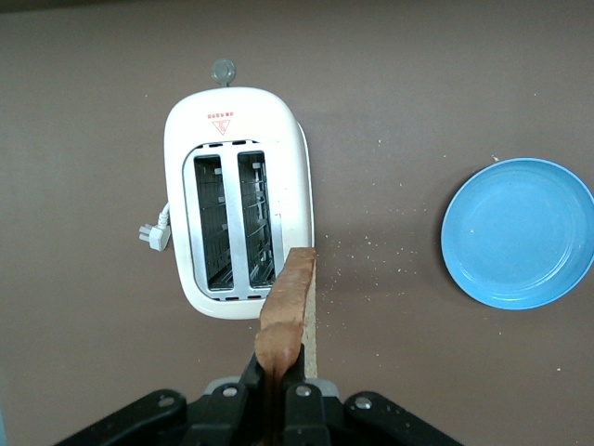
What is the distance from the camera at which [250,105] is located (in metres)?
0.32

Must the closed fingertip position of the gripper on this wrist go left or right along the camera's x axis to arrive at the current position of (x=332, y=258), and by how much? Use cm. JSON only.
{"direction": "right", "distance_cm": 5.5}

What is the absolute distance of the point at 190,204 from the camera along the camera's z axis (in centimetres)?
34.0

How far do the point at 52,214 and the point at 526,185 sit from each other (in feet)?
2.14

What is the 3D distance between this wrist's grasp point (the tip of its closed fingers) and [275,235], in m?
0.18

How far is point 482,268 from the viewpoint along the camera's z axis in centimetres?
48.4

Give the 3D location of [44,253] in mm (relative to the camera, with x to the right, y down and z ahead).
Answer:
(-374, 38, 520)

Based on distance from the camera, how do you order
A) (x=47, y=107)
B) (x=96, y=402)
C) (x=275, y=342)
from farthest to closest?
(x=96, y=402) → (x=47, y=107) → (x=275, y=342)

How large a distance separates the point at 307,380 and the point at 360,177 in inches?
14.96

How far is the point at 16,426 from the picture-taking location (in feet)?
1.84

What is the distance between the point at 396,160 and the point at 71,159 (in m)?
0.45

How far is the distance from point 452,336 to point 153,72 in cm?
54.8

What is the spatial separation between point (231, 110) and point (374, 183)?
23.3 centimetres

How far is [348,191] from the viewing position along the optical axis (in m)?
0.49

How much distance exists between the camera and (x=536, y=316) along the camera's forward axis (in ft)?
1.63

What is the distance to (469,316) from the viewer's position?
0.50 meters

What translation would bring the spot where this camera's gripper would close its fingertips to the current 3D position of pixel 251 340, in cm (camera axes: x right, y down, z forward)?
(-6.1, 10.3, 35.9)

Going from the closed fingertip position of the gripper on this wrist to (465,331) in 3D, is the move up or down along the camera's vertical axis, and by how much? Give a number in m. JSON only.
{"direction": "down", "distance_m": 0.084}

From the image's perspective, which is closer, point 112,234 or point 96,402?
point 112,234

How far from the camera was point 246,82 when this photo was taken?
47.3 cm

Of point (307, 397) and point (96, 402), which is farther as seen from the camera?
point (96, 402)

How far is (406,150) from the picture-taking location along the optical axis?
475mm

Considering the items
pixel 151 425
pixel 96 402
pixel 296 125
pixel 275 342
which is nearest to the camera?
pixel 151 425

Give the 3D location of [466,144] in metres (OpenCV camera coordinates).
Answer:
(0.218, -0.109, 0.470)

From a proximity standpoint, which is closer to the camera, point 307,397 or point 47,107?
point 307,397

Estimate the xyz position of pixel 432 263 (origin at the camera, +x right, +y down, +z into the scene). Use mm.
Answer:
(183, 50, 494)

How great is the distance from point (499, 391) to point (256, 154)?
18.99 inches
